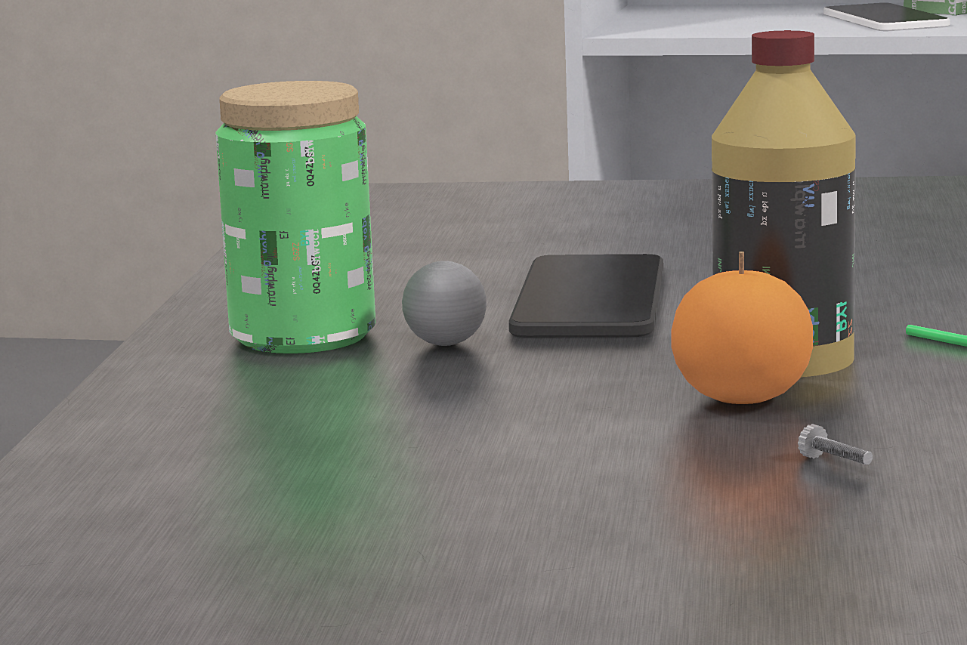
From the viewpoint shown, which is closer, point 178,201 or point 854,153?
point 854,153

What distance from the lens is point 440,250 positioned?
4.465 feet

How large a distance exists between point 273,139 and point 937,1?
1295 mm

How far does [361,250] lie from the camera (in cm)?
114.3

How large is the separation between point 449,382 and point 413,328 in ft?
0.212

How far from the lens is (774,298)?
100.1 cm

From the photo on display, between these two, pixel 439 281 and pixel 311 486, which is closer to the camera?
pixel 311 486

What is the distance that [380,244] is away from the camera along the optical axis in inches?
54.48

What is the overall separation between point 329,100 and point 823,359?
0.280 metres

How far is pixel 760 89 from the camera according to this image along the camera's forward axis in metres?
1.051

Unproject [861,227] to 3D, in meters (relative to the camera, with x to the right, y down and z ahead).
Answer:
(0.238, -0.060, 1.379)

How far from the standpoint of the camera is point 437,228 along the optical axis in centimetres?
142.3

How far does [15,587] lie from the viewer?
83.2 centimetres

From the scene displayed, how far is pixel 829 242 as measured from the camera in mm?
1053

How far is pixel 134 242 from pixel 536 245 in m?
3.457

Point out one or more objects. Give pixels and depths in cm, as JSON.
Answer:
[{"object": "ball", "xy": [444, 303], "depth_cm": 112.0}, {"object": "jar", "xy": [295, 216], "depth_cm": 111.7}]

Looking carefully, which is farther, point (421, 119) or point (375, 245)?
point (421, 119)

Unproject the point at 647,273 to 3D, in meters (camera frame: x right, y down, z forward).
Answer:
(0.093, -0.028, 1.249)
